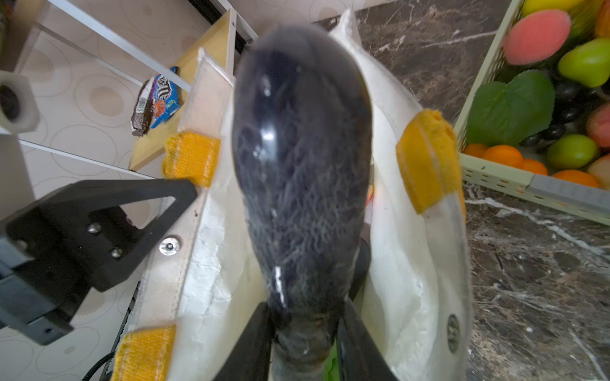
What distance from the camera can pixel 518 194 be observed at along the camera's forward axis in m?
0.22

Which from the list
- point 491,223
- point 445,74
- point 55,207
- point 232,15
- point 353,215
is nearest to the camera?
point 353,215

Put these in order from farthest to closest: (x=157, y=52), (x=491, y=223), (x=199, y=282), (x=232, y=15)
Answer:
(x=157, y=52)
(x=232, y=15)
(x=491, y=223)
(x=199, y=282)

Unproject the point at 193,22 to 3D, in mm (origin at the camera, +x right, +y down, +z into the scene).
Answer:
(-307, -429, 586)

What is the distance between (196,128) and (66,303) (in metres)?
0.13

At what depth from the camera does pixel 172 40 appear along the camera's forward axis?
55.8 cm

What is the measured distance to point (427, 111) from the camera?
3.88 inches

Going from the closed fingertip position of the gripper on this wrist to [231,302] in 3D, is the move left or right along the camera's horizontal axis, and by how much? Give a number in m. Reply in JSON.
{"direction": "left", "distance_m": 0.068}

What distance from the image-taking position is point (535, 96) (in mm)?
200

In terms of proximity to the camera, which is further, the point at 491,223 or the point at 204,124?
the point at 491,223

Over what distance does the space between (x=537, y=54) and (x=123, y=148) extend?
73.8 cm

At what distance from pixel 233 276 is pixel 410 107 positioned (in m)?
0.20

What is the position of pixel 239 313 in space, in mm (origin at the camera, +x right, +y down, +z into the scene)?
(-64, 115, 209)

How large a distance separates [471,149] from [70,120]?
2.333ft

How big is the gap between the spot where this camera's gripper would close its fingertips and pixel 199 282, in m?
0.13

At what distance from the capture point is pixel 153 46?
529 mm

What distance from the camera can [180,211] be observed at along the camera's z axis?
171 mm

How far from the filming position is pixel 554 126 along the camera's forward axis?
21.0cm

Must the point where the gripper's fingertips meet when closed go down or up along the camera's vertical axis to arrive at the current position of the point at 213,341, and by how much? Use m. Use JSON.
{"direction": "down", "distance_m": 0.076}

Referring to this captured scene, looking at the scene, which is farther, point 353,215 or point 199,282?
point 199,282

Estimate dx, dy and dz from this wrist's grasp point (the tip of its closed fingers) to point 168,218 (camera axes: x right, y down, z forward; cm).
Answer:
(-10.6, -2.8, 7.3)

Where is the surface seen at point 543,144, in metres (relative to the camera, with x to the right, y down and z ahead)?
(0.252, -0.044, 0.225)

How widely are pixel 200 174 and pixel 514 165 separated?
28.7 cm

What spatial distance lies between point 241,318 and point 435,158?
216 millimetres

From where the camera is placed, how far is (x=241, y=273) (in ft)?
0.70

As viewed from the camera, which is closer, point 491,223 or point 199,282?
point 199,282

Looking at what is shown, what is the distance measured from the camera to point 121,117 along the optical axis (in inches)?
19.94
